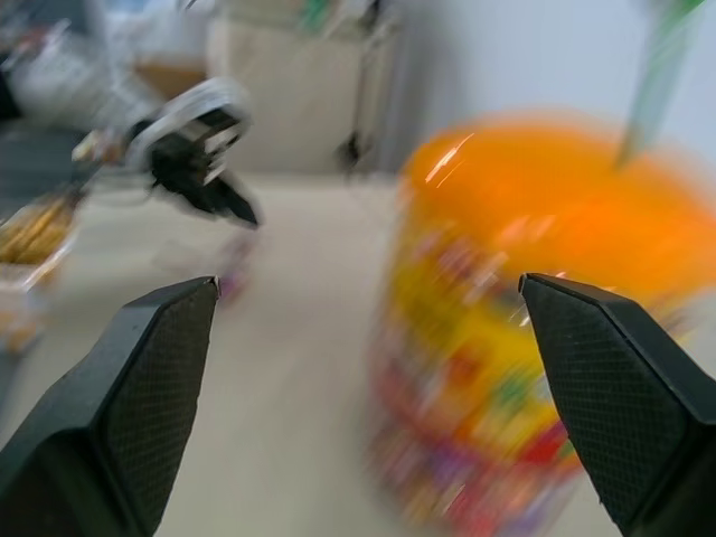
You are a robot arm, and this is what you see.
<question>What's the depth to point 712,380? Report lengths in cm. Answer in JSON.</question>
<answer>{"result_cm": 6}</answer>
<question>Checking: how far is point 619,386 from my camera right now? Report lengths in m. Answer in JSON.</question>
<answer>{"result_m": 0.07}</answer>
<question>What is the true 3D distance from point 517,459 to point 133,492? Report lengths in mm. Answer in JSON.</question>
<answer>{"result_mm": 177}</answer>
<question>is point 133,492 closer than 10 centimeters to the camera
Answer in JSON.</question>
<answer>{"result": true}</answer>
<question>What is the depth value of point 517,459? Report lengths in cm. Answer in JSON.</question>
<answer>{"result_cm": 20}</answer>
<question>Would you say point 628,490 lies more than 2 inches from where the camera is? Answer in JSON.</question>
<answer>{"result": true}</answer>
